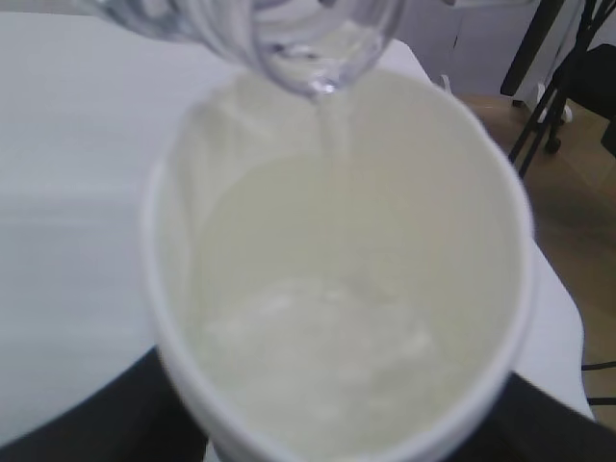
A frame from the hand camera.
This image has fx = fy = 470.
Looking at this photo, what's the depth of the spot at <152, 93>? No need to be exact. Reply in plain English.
The spot at <152, 93> sits about 358 mm away.
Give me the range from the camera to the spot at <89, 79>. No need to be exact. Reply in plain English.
364 mm or so.
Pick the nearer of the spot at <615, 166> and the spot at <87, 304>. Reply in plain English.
The spot at <87, 304> is closer to the camera.
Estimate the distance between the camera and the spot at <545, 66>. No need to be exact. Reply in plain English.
Close to 1513 mm.
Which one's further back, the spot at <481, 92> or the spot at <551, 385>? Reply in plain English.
It's the spot at <481, 92>.
